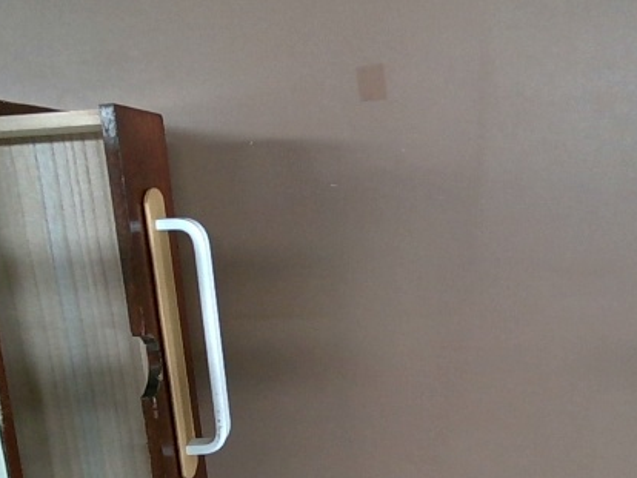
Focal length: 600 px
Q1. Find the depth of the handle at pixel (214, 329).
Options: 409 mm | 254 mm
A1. 409 mm

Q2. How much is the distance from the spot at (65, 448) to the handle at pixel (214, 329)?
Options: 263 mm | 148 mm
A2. 148 mm

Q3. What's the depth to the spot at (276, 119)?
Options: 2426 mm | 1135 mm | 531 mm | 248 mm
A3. 531 mm

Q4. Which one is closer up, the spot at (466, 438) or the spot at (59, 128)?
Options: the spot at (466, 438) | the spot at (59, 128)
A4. the spot at (59, 128)

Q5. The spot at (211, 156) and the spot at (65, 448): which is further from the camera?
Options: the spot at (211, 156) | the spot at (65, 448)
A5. the spot at (211, 156)

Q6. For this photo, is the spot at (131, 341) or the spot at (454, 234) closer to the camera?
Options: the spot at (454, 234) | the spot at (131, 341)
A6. the spot at (131, 341)

